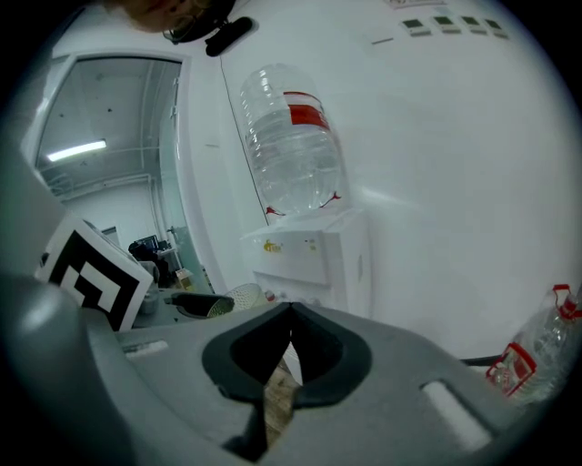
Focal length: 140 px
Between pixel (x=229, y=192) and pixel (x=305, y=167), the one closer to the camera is pixel (x=305, y=167).
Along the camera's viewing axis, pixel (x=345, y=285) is 9 inches out.
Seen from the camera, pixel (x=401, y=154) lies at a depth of 12 inches.
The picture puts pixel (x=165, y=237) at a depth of 109 inches.
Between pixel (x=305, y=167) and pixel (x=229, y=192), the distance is 28 inches.
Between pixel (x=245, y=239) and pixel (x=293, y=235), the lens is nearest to pixel (x=293, y=235).
